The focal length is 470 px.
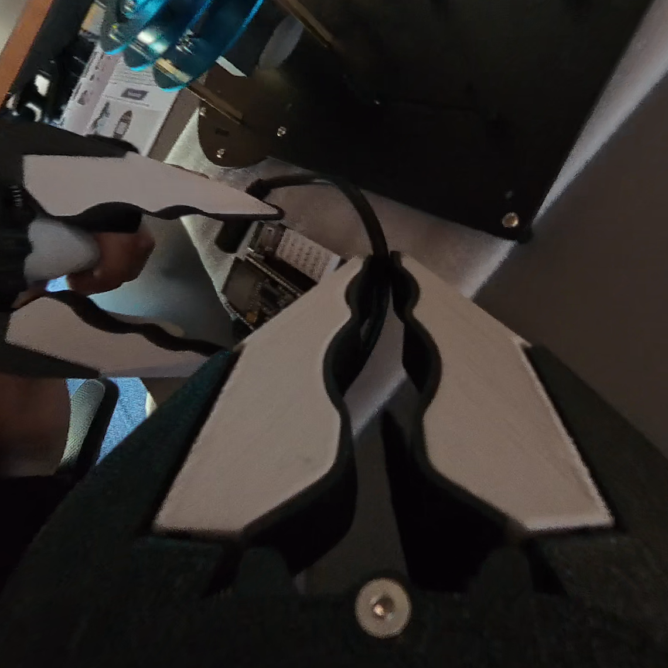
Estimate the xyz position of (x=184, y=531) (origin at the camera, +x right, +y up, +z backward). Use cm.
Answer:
(-1.9, -2.6, -6.8)

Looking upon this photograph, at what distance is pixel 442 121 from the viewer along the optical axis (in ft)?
0.544

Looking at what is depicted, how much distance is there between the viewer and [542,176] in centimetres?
13.2

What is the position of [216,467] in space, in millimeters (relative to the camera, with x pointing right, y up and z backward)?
(-17, -20, -76)

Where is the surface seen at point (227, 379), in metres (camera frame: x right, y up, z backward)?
(-0.019, -0.008, -0.092)

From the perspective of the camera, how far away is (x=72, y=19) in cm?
93.8

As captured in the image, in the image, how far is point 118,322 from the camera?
8.76 inches

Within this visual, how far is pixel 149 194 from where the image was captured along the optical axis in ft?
0.660

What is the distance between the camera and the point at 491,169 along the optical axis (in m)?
0.146

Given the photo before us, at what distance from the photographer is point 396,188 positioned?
173 mm

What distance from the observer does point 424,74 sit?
0.179 meters

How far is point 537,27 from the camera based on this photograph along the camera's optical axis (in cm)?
14.6
